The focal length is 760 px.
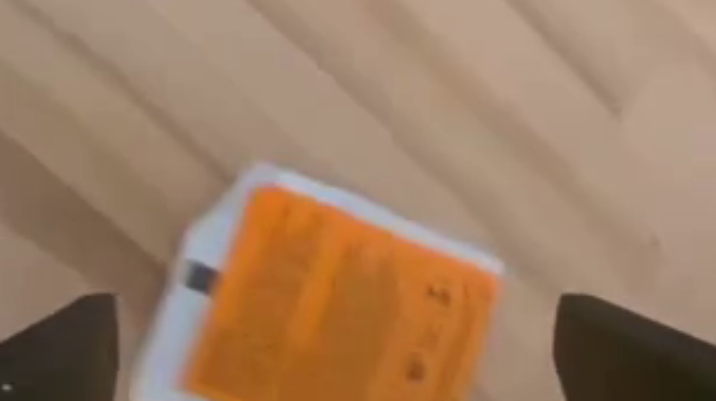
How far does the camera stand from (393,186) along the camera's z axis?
7.80 inches

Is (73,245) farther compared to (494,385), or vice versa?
(494,385)

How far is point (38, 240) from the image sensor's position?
6.72 inches

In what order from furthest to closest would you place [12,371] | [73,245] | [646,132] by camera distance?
[646,132] → [73,245] → [12,371]

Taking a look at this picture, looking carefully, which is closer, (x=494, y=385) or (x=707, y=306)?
(x=494, y=385)

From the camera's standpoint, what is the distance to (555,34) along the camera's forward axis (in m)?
0.214

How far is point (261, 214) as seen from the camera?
7.18 inches

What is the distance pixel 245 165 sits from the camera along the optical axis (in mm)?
187

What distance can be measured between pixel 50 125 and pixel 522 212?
12.3 centimetres

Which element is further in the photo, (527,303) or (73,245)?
(527,303)

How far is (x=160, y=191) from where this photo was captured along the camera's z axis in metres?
0.180

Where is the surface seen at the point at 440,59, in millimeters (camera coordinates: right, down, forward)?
(21, -37, 203)

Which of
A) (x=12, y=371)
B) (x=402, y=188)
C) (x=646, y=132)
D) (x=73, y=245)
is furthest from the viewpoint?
(x=646, y=132)

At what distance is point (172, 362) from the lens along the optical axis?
0.178m

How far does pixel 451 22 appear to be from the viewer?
205mm

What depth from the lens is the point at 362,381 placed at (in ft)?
0.629

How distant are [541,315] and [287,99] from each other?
89mm

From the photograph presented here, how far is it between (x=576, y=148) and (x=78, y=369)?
16.3 cm

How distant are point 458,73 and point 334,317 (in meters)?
0.072

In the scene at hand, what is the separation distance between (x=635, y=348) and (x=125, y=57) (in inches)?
5.26

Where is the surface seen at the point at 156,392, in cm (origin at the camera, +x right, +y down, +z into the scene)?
(-4.8, 4.6, 17.7)

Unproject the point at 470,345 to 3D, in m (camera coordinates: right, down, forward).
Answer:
(0.028, 0.037, 0.199)

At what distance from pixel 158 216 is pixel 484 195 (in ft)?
0.280
